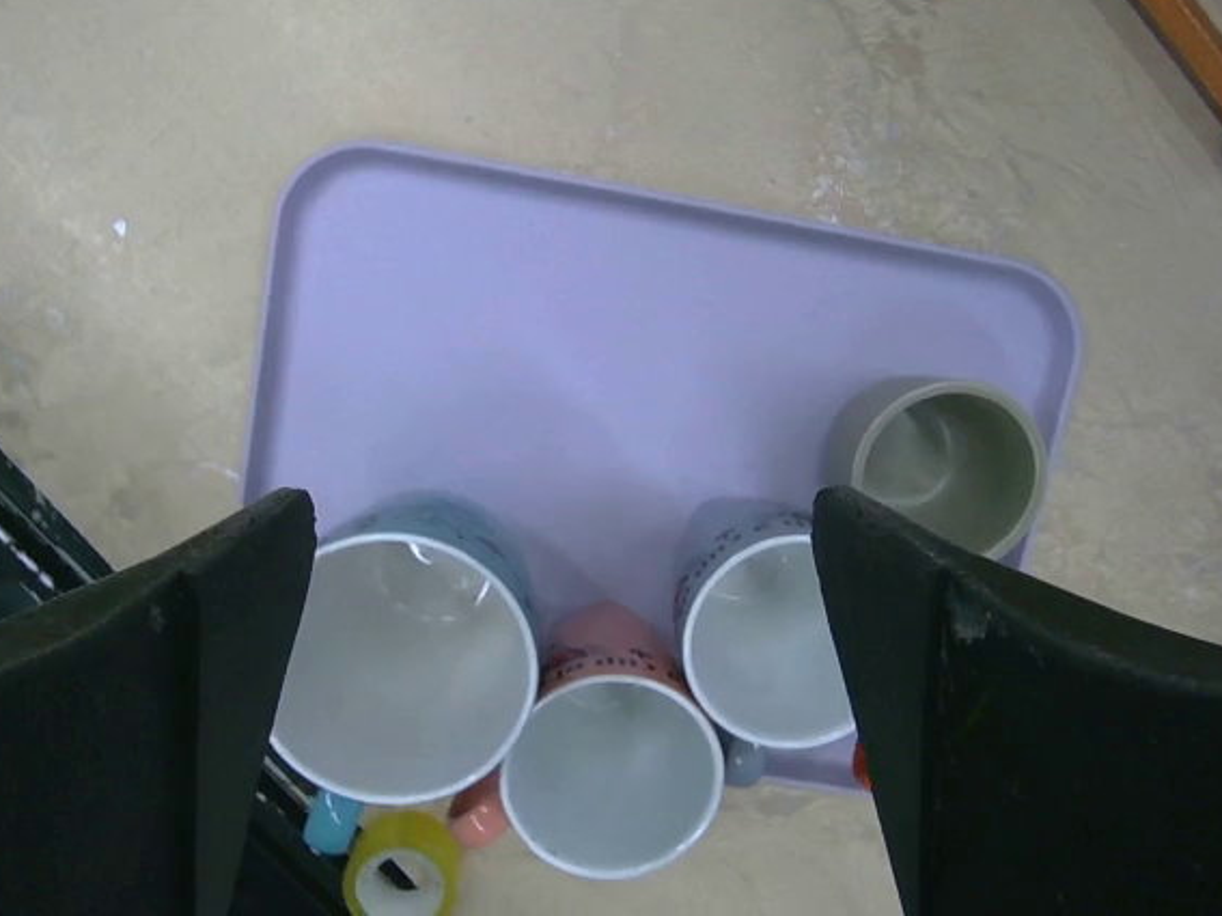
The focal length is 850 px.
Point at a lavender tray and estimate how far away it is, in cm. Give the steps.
Location: (585, 356)
Opposite edges: (622, 600), (694, 201)
Span in the image = √((694 − 622)² + (600 − 201)²) = 405 px
Real span ≈ 15.9 cm
Distance from the camera = focal length × real span / span in the image = 850 × 15.9 / 405 = 33.4 cm
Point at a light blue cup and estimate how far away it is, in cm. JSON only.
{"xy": [412, 677], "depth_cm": 29.6}
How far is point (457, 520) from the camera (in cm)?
25.2
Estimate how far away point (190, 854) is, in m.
0.100
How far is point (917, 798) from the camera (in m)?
0.105
